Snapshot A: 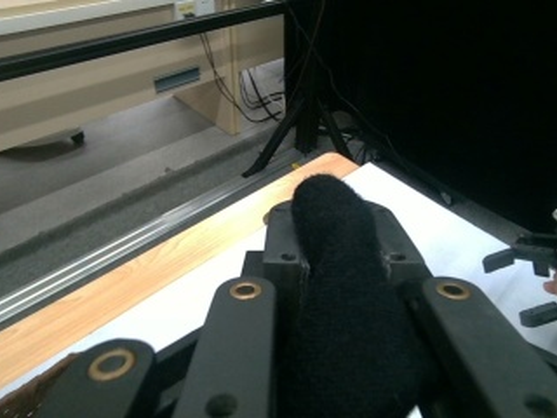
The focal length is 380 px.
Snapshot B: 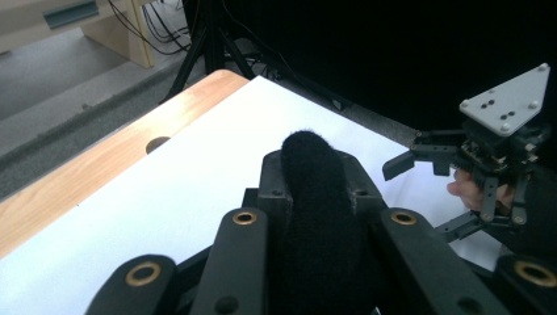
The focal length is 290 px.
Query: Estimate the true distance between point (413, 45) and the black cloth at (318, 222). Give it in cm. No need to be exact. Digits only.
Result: 86
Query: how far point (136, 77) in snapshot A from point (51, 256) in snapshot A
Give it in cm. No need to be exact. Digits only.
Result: 73
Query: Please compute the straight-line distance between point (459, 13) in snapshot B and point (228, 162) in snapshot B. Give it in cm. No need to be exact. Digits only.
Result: 68
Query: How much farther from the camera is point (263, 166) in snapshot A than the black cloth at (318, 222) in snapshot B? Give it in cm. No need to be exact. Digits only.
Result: 166
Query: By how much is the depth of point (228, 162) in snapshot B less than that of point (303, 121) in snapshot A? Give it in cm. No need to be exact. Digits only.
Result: 130
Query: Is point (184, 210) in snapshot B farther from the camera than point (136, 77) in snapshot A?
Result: no
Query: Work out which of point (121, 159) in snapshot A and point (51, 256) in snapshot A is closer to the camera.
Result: point (51, 256) in snapshot A
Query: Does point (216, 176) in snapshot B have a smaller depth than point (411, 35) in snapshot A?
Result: yes
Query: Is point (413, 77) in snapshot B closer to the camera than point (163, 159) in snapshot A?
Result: yes
